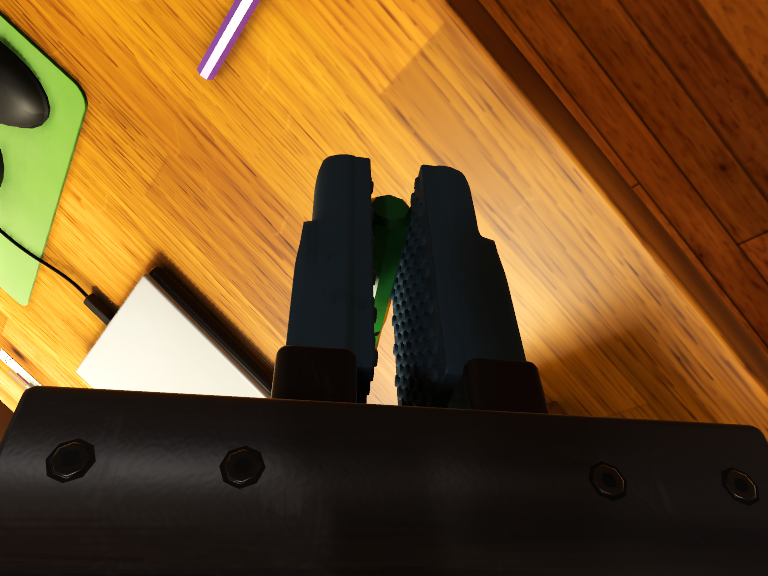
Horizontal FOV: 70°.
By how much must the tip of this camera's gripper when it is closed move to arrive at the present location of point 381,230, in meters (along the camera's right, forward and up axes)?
(0.000, -0.013, -0.002)

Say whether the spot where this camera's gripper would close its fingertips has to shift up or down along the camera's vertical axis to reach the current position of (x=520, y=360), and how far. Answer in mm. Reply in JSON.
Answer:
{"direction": "down", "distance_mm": 26}

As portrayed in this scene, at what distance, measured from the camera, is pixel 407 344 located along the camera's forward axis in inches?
4.39

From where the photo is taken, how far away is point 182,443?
0.202ft

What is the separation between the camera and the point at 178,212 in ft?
1.224

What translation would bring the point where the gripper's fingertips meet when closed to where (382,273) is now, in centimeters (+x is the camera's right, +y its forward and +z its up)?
(0.0, -0.3, -1.1)

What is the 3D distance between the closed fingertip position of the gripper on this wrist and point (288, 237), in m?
0.219

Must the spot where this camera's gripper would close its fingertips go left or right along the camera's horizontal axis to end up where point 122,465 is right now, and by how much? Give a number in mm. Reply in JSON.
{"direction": "left", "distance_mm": 27}

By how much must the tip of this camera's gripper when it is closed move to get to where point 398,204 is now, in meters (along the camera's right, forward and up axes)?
(0.004, -0.010, 0.003)

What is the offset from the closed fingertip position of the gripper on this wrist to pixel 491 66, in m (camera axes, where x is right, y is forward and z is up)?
(0.046, 0.102, 0.079)

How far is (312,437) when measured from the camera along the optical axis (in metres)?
0.064

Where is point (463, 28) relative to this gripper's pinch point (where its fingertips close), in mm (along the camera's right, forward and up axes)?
(33, 99, 93)

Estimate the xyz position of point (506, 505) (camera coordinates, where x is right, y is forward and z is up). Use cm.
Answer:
(1.4, 6.3, -2.5)

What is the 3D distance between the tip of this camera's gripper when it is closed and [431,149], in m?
0.147

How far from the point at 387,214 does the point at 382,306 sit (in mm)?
29

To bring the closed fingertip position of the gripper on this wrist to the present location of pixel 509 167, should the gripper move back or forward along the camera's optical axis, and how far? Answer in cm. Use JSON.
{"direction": "forward", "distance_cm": 12.3}

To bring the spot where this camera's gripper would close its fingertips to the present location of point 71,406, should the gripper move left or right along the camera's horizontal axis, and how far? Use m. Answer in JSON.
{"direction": "left", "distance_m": 0.035}

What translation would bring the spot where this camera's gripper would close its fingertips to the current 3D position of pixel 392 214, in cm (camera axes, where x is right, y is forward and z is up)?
(0.2, -1.3, 0.1)
